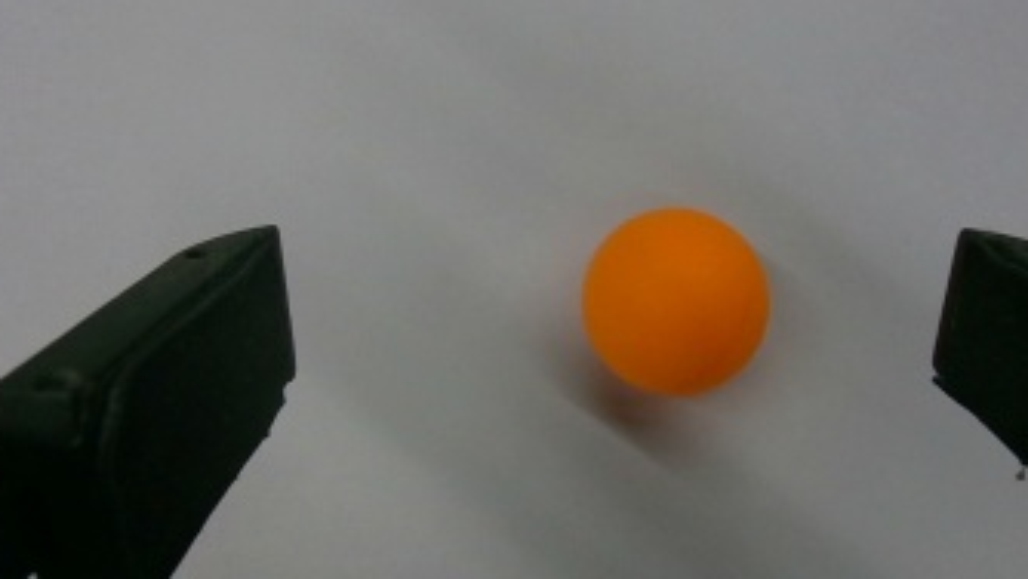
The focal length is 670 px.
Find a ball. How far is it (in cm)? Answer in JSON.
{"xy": [678, 300], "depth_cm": 12.8}
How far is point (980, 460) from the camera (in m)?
0.153
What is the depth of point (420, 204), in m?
0.172
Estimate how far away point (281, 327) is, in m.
0.084
